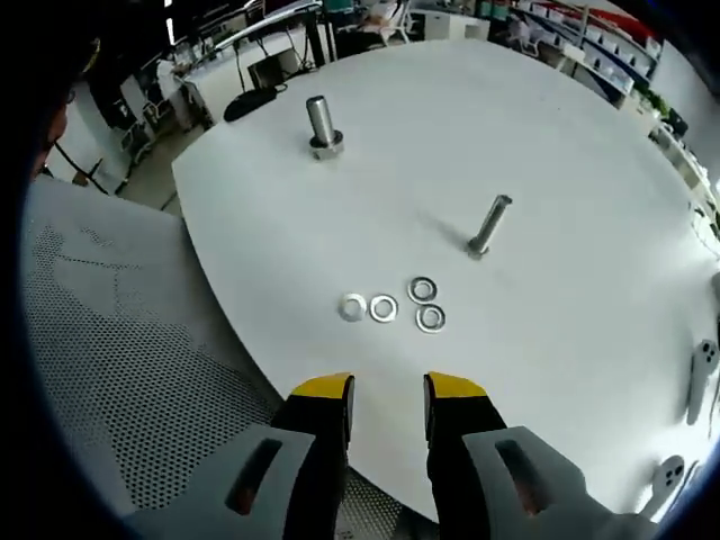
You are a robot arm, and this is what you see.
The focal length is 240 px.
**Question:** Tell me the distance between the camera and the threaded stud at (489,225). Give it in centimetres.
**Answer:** 13.3

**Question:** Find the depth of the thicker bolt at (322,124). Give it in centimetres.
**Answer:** 18.7

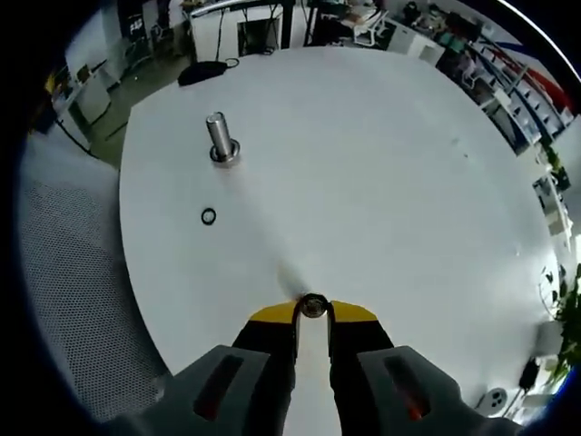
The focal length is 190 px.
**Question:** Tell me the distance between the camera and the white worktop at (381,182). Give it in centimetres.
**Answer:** 22.1

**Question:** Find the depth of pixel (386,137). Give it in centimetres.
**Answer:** 25.5

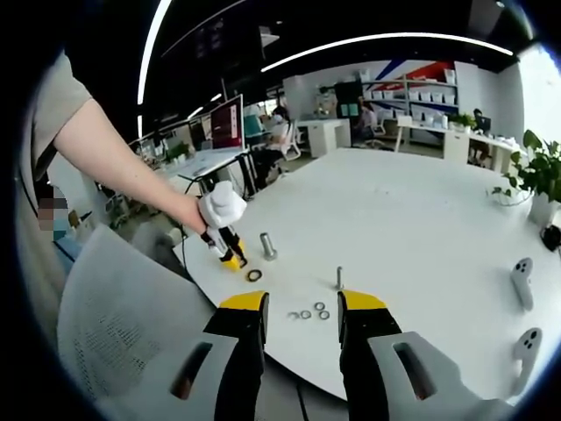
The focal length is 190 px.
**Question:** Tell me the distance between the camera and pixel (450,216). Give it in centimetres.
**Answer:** 40.3

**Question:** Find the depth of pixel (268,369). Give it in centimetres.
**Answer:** 20.0

